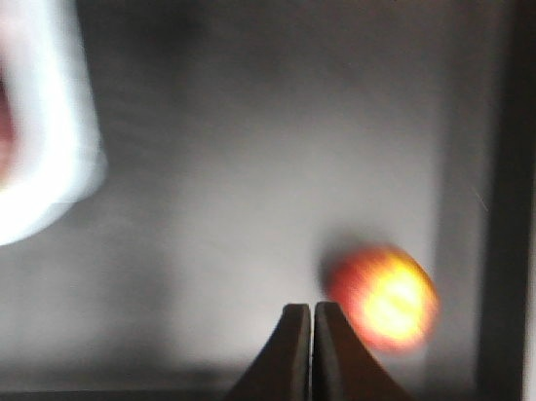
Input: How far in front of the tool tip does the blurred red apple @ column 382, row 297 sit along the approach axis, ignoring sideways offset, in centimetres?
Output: The along-axis distance from the fingertips to the blurred red apple @ column 382, row 297 works out to 17.4 cm.
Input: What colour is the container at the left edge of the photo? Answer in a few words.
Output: White
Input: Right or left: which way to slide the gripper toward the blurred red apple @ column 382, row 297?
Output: Aligning the TCP with the blurred red apple @ column 382, row 297 requires a shift to the right.
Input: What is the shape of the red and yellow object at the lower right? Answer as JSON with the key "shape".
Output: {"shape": "round"}
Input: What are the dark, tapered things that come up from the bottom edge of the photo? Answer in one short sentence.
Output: They are the fingers of the gripper.
